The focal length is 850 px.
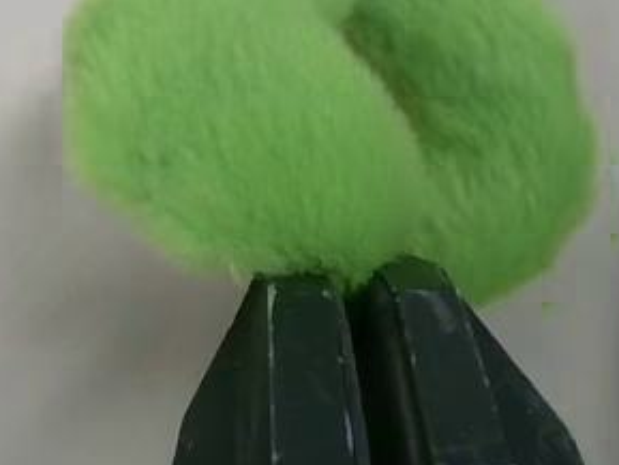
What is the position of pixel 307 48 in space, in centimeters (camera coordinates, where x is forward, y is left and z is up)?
(9.3, 0.0, 2.0)

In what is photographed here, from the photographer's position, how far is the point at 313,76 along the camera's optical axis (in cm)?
9.1

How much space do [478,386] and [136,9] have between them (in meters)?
0.055

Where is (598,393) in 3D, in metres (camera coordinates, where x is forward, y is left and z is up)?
(0.125, -0.042, -0.023)

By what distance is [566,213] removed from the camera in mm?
108

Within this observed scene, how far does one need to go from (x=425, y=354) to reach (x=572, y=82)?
5.2 cm

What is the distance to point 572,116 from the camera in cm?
10.8

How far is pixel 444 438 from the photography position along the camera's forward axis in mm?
66

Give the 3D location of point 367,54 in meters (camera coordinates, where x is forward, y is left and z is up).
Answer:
(0.108, -0.007, 0.023)

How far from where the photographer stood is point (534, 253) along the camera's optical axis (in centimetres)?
10.7

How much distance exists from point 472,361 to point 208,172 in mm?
33

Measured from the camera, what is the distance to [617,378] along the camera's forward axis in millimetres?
125

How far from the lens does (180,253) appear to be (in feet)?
0.302

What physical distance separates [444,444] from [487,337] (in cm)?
1.6

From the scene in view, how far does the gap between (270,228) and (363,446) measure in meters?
0.029

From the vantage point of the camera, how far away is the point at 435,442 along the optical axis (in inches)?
2.57

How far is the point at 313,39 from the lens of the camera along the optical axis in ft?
0.308

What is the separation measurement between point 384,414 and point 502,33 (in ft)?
0.181
